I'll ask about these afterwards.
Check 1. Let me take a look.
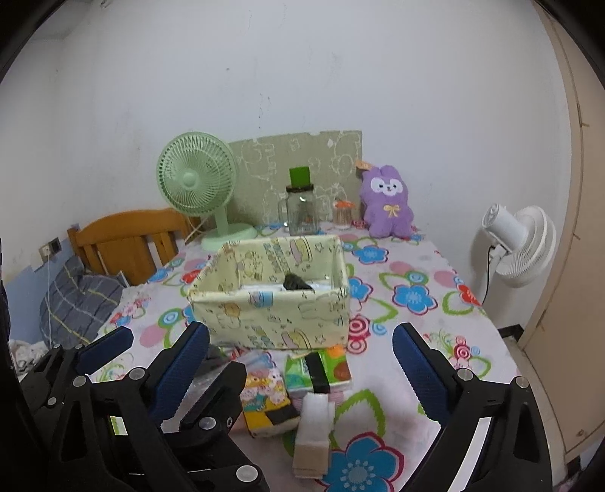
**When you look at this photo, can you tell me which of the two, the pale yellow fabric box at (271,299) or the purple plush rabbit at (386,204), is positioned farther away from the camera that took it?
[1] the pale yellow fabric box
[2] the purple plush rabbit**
2

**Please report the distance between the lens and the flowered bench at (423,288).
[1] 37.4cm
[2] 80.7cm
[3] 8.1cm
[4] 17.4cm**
1

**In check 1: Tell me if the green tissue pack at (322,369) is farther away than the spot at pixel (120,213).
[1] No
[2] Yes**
1

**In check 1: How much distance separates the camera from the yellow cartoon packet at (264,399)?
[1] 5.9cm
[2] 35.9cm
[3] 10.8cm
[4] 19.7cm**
4

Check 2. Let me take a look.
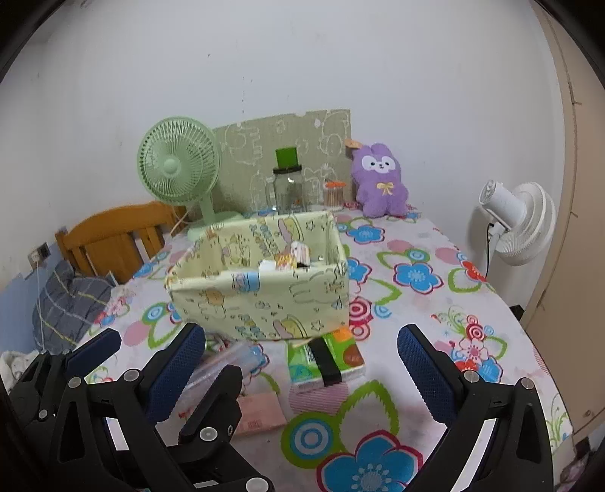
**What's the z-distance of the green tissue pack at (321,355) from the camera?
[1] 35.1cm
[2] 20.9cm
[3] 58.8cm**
2

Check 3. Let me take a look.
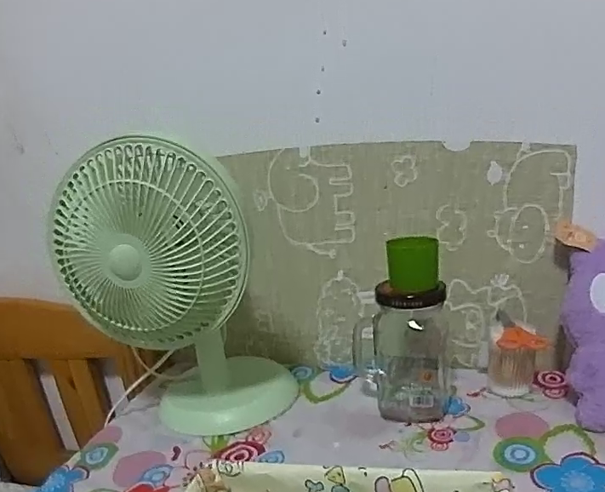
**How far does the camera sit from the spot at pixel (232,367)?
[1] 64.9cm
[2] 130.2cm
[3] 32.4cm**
1

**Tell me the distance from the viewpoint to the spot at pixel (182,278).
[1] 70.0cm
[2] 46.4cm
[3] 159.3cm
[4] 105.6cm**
2

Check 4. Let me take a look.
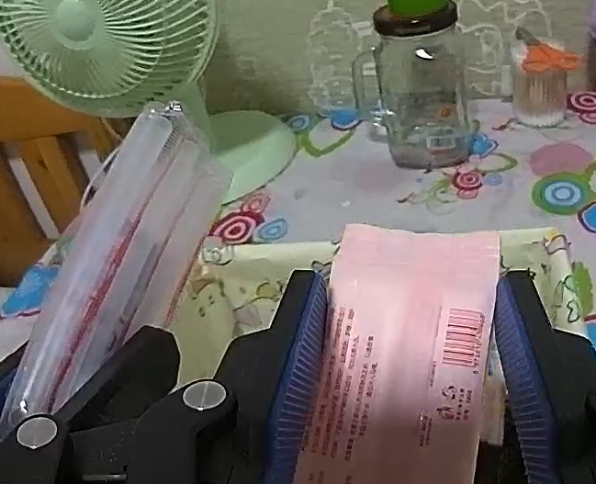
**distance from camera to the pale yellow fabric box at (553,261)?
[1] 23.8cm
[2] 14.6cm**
1

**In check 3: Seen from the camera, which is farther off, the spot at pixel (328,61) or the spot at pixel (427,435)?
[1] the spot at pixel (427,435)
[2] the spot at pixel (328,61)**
2

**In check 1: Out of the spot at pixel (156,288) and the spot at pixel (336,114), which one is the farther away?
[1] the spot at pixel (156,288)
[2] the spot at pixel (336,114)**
2

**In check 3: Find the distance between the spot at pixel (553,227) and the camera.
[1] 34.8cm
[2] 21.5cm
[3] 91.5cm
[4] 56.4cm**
4

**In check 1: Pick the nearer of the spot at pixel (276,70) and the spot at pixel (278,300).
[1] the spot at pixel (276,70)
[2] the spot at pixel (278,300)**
2

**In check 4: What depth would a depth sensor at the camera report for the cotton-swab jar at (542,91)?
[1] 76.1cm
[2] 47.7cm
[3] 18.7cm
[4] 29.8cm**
2

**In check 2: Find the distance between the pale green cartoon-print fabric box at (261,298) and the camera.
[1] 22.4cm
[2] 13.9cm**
1

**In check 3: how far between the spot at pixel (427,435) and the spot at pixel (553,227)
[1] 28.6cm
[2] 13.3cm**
1

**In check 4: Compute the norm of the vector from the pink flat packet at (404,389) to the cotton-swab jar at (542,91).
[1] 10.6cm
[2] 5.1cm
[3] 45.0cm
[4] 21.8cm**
3

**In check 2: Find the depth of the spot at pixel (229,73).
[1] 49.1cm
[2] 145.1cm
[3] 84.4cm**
1

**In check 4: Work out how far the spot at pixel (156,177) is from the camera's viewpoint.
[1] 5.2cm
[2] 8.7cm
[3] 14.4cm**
3

